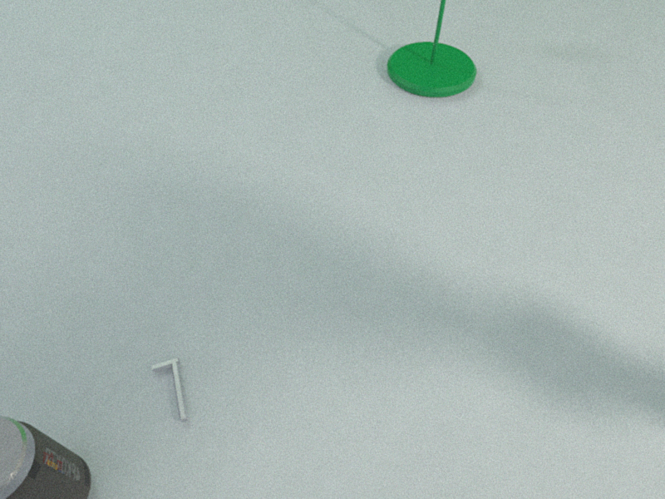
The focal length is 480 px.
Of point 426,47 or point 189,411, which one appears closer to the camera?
point 189,411

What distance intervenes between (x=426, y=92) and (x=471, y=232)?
271 millimetres

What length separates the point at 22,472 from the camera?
1.028 ft

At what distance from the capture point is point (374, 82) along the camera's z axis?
0.766m

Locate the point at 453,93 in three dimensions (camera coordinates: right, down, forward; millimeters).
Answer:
(187, -241, 736)

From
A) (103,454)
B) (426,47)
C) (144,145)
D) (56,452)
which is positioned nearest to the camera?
(56,452)

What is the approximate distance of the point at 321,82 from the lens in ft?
2.508

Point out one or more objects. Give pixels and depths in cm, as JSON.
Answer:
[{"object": "hex key", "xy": [177, 385], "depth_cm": 44.9}]

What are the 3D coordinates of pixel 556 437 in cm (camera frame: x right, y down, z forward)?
(20.2, 16.9, 43.0)

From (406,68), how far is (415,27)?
0.171m

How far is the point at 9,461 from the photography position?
1.020ft

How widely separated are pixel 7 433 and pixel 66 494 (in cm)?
7.6

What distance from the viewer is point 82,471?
0.388m

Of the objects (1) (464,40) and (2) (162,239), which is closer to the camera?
(2) (162,239)

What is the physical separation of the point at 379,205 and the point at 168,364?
12.15 inches

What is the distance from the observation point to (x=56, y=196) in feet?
1.992

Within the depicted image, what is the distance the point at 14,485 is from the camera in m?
0.310

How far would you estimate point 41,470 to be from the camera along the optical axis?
32.8 centimetres
